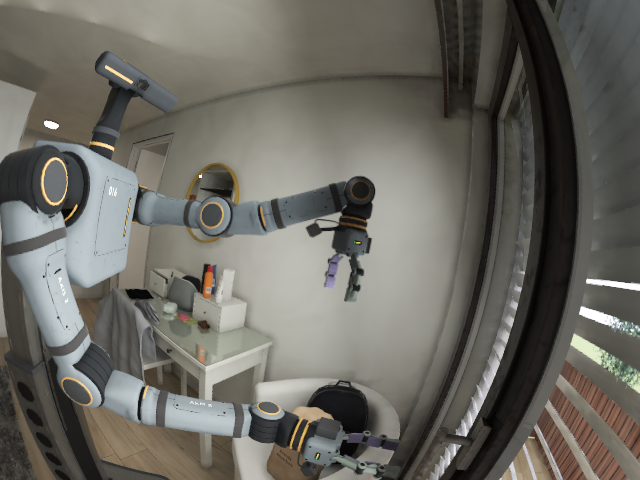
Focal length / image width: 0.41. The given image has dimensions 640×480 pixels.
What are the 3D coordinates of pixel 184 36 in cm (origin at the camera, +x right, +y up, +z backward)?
(-73.9, 111.0, -97.1)

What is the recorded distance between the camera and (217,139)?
1682mm

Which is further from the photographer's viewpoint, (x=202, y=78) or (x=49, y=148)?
(x=202, y=78)

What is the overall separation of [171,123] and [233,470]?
2779 millimetres

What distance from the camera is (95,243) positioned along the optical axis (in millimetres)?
335

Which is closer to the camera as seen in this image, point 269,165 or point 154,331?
point 154,331

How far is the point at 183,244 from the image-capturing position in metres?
1.743

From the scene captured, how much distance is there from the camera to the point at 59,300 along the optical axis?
0.216 m

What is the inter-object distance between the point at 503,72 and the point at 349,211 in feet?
2.154

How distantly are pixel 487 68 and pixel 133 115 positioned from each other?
124.07 inches

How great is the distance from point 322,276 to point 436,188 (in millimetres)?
674

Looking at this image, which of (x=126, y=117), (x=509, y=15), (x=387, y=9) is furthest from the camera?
(x=126, y=117)

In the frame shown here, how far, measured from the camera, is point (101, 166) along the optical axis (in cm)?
31.7

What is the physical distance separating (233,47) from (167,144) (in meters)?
2.740

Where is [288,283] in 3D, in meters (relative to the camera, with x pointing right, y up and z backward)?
(-0.164, -0.226, -1.329)

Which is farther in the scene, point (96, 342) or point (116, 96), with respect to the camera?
point (96, 342)

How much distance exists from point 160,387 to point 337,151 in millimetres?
2047

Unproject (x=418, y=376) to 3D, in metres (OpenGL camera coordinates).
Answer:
(0.447, -0.620, -1.009)

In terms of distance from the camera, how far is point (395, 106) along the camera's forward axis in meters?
1.152

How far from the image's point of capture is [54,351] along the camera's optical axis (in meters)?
0.200

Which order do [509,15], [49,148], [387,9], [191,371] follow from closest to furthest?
[49,148] → [509,15] → [387,9] → [191,371]

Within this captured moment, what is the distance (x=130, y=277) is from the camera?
2.660 m

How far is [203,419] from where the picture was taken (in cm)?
31.2
